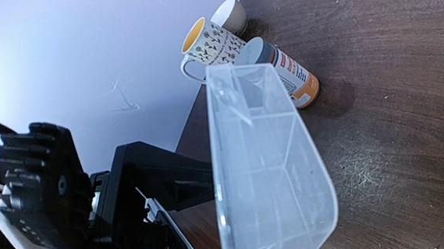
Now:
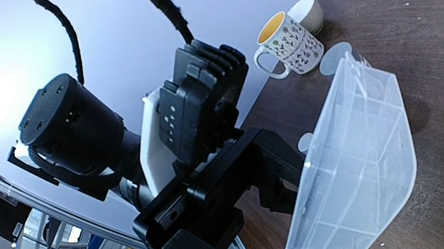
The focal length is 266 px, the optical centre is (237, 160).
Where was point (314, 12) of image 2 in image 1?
[236, 13]
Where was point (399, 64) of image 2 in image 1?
[320, 50]
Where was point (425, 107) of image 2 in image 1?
[350, 88]
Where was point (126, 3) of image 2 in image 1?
[54, 31]
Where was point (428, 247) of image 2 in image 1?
[372, 226]
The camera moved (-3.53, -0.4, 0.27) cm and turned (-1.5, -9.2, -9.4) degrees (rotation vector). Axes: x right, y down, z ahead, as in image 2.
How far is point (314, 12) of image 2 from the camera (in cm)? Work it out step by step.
In image 1: (236, 13)
Lens distortion: too large to triangulate
Depth ≈ 50.7 cm
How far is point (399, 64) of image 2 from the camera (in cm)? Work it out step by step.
In image 1: (320, 50)
Lens distortion: too large to triangulate
Depth ≈ 32.5 cm
